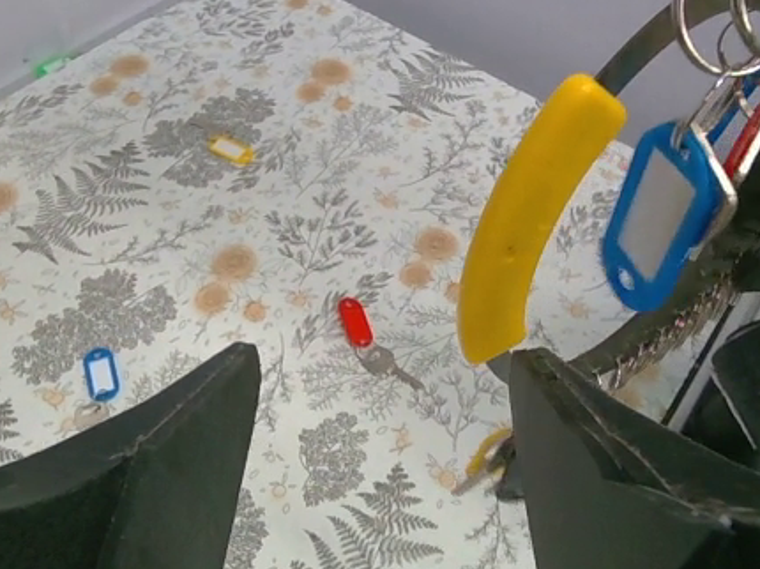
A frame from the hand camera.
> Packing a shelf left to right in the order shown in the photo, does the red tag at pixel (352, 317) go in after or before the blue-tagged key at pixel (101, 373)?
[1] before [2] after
[2]
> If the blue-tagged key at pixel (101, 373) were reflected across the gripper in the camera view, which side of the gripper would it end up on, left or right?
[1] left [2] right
[2]
